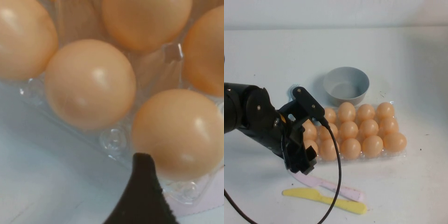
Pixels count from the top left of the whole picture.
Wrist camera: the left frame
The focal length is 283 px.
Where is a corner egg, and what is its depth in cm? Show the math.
Pixel: (179, 133)
Opposite edges: (148, 100), (215, 165)
Apparent size = sqrt((215 - 148)**2 + (165 - 100)**2) = 93 px
Actual size ~ 4.2 cm
Depth = focal length * actual size / apparent size = 283 * 4.2 / 93 = 12.8 cm
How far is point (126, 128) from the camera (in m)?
0.157
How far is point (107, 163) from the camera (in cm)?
18.3
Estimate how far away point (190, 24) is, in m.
0.143
